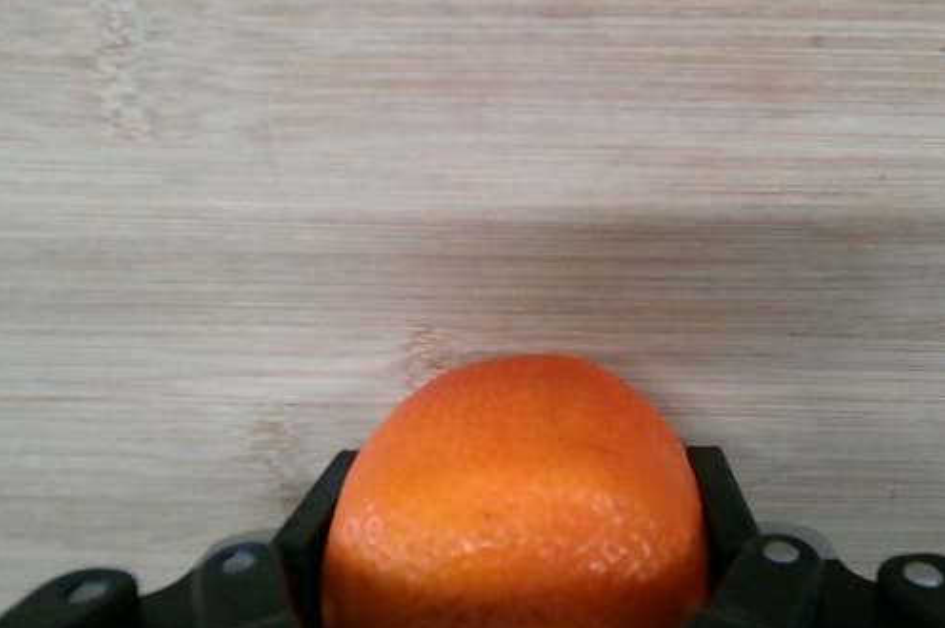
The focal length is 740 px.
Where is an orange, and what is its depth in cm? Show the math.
Position in the image: (517, 520)
Edge pixels: (334, 518), (702, 518)
Size in pixels = 702 − 334 = 368 px
Physical size ≈ 6.1 cm
Depth = focal length × physical size ÷ size in pixels = 740 × 6.1 ÷ 368 = 12.3 cm
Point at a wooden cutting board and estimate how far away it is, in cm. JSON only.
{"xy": [854, 210], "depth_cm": 14.5}
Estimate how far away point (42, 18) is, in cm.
14.2
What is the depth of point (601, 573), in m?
0.11
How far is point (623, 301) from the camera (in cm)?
15.0
